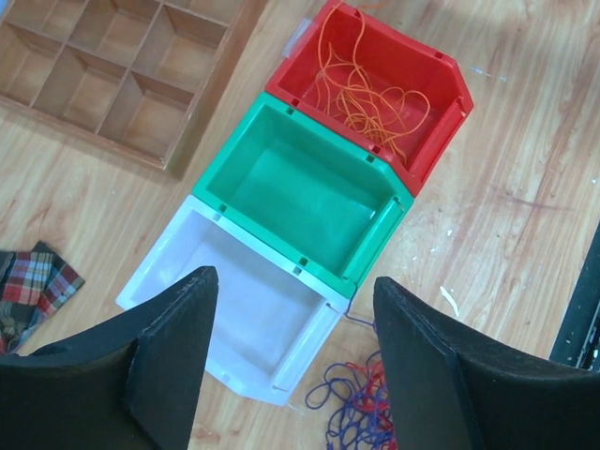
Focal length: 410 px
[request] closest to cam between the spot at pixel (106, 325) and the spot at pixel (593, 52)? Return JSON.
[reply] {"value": "spot at pixel (106, 325)"}
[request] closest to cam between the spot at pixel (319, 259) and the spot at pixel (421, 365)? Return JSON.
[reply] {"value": "spot at pixel (421, 365)"}
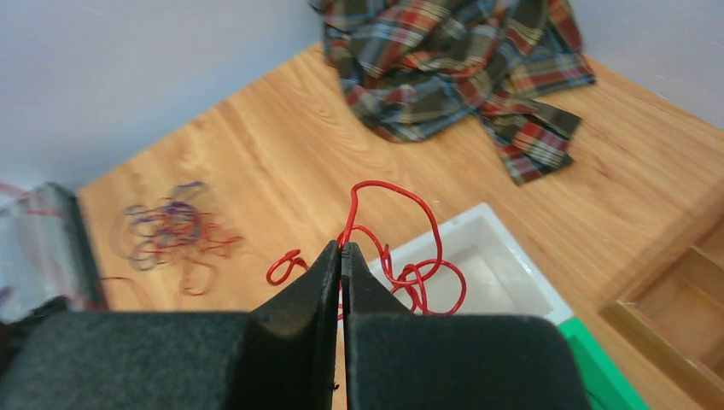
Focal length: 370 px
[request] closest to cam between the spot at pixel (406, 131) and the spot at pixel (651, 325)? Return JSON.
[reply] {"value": "spot at pixel (651, 325)"}
